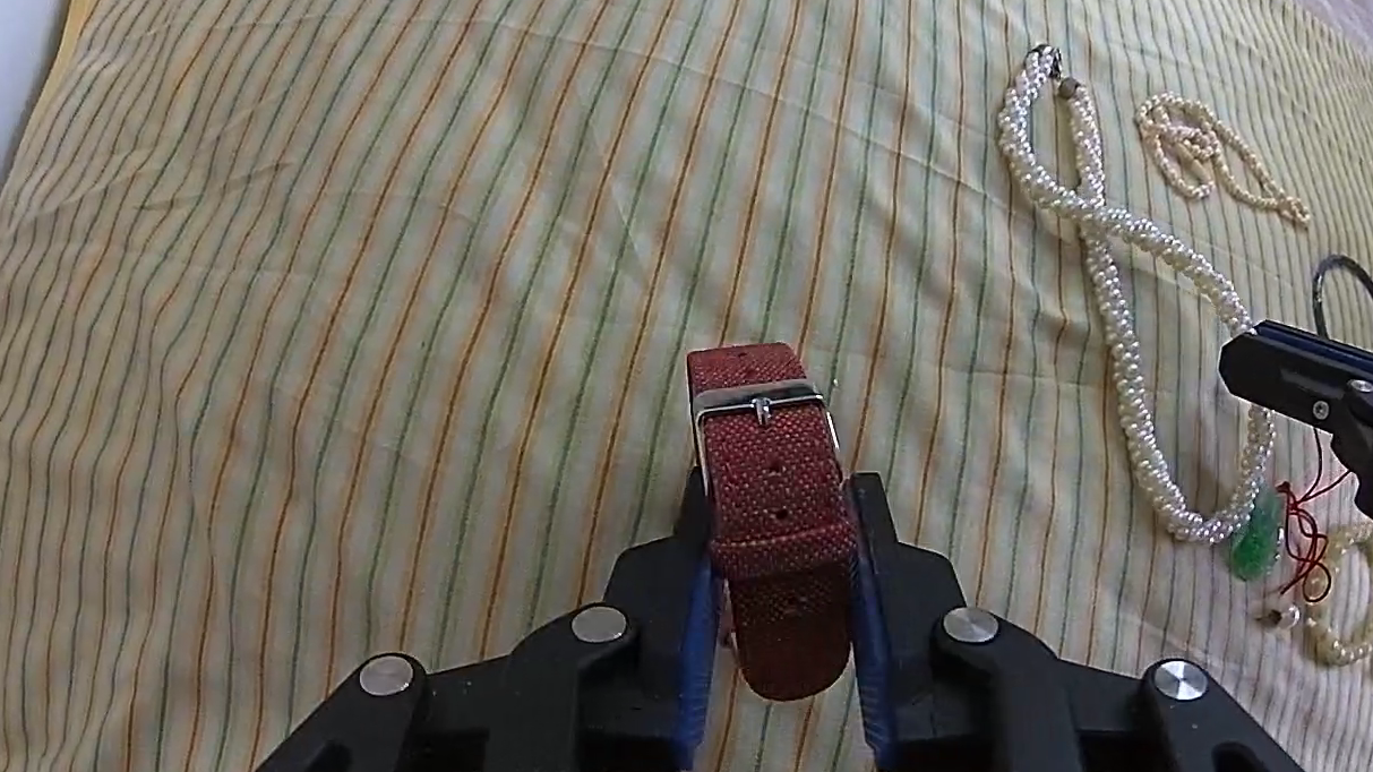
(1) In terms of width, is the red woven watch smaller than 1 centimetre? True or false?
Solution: false
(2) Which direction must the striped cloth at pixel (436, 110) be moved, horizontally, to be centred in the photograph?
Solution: right
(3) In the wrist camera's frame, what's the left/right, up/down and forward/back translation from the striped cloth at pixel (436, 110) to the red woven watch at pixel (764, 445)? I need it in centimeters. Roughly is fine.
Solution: right: 9 centimetres / down: 7 centimetres / back: 6 centimetres
